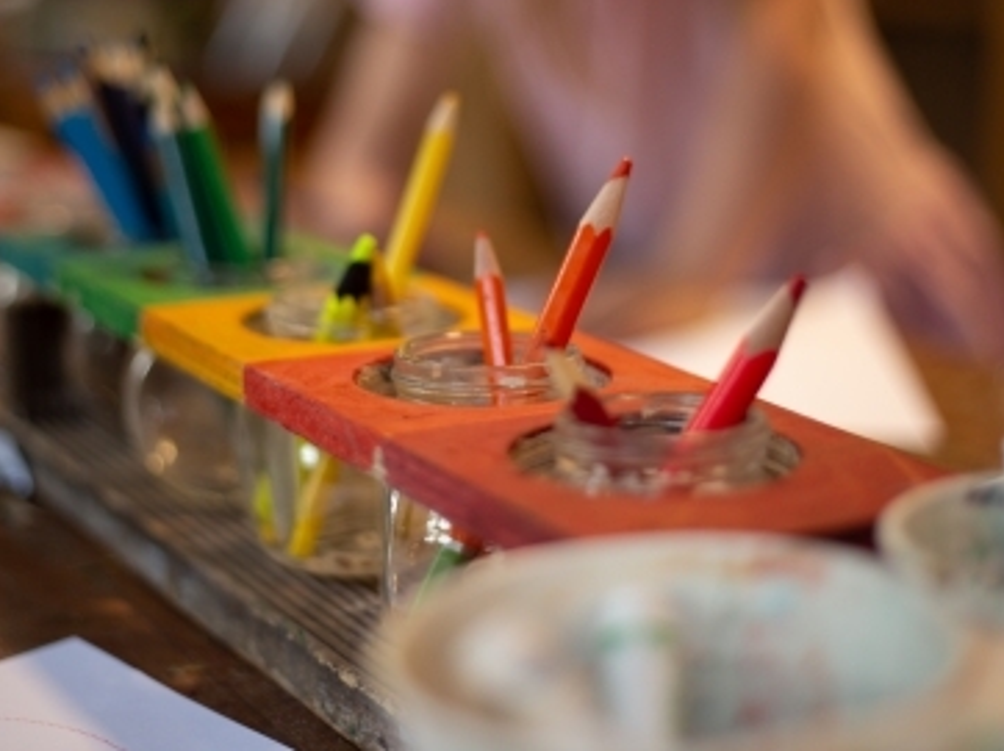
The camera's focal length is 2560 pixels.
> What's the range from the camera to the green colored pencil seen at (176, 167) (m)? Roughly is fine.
Along the camera's viewing axis, the green colored pencil seen at (176, 167) is 0.94 meters out.
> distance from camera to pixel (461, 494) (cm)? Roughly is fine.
The z-distance from the camera to pixel (461, 494) is 69 centimeters.
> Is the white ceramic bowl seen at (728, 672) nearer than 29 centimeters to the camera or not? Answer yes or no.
no
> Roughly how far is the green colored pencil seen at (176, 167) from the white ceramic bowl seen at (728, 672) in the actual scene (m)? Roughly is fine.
The green colored pencil seen at (176, 167) and the white ceramic bowl seen at (728, 672) are 0.39 meters apart.
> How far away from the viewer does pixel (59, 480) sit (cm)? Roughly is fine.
Relative to the camera, pixel (59, 480) sits at a depth of 98 centimeters.
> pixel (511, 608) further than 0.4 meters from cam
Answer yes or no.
yes
